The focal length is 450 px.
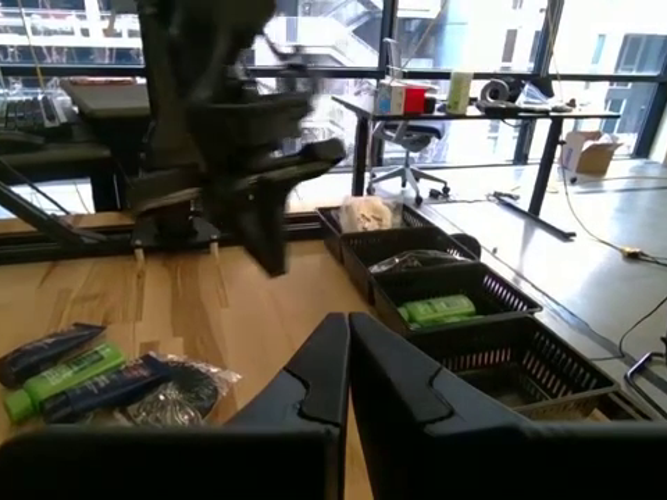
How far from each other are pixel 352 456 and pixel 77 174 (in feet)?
2.79

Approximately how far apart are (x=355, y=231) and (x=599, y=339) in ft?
5.86

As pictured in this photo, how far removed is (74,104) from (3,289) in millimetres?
789

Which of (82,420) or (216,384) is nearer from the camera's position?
(82,420)

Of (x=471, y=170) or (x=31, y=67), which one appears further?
(x=471, y=170)

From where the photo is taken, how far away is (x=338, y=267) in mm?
647

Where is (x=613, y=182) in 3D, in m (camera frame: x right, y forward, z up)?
(2.538, 4.208, 0.612)

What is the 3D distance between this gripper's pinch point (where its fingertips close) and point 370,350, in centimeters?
2.6

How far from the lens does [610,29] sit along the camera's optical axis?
4.18 m

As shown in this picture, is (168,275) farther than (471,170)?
No

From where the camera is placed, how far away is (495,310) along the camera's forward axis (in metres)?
0.53

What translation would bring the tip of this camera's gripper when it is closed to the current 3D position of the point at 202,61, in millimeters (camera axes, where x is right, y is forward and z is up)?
(-99, 208, 153)

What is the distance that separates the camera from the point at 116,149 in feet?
3.11

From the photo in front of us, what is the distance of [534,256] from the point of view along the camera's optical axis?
8.958ft

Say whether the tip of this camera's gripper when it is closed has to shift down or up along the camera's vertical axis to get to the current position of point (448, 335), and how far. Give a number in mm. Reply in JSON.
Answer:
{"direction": "down", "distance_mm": 63}

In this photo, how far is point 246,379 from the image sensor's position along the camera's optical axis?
42.7 cm

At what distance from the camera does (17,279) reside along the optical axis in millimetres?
559

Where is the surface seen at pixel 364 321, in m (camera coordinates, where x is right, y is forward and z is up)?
(0.007, 0.100, -0.016)

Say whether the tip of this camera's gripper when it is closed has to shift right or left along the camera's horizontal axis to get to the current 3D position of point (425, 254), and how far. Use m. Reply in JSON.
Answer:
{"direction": "right", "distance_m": 0.106}

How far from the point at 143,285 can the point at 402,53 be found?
3.50 m

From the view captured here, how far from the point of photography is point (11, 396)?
358 millimetres

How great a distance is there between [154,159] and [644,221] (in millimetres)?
3684

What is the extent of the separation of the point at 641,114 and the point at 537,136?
4.804ft

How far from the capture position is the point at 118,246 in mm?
636

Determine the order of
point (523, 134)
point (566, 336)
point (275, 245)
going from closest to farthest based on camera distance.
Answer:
point (275, 245), point (566, 336), point (523, 134)

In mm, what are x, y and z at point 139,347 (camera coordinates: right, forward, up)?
(-202, 458, -102)

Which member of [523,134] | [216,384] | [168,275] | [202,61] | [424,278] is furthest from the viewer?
[523,134]
